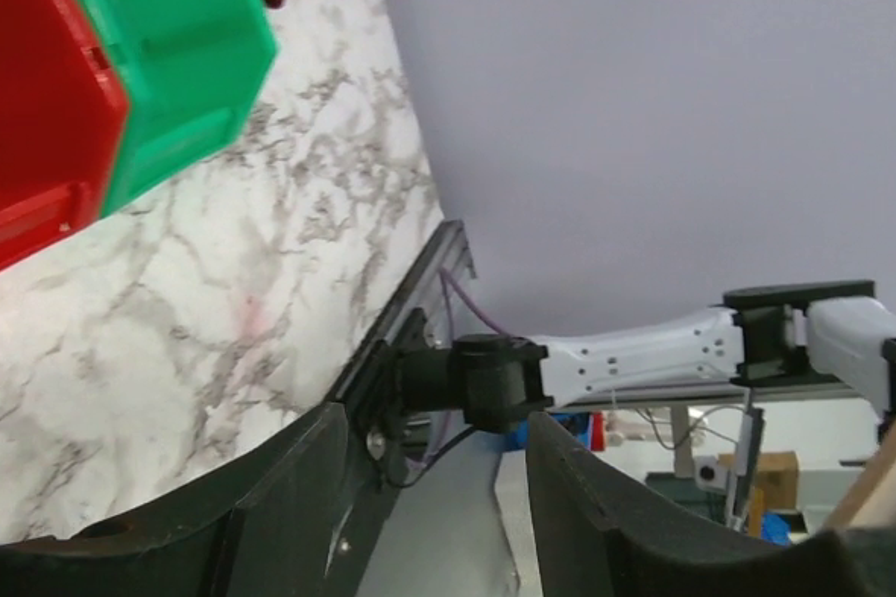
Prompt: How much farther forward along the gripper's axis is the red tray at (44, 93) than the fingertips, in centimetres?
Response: Around 12.8 cm to go.

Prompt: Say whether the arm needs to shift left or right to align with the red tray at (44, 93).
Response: Left, I think.

